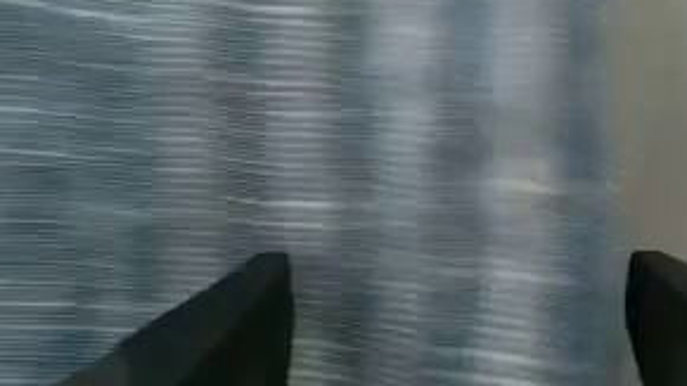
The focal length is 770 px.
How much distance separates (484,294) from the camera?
4.22 inches

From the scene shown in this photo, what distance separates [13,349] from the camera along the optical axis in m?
0.115

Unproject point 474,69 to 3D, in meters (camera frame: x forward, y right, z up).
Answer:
(0.107, 0.019, 0.017)

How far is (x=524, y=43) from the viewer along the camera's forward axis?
105mm

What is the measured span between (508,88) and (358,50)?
0.86 inches

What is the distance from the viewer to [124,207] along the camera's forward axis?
0.370 feet

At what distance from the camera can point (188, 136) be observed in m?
0.111

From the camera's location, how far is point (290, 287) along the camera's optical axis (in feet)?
0.343

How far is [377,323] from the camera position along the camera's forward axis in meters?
0.110

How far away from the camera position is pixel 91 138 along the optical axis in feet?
0.369

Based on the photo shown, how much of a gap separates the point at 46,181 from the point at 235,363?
0.049 metres

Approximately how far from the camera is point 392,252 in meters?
0.109

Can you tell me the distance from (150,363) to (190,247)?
4.0 cm

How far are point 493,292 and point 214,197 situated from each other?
0.042m

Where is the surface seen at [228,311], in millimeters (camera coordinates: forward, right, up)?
(87, -13, -13)

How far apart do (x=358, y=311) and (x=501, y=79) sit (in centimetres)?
3.8

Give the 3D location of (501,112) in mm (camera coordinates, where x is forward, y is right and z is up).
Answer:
(106, 22, 11)

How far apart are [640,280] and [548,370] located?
18 mm
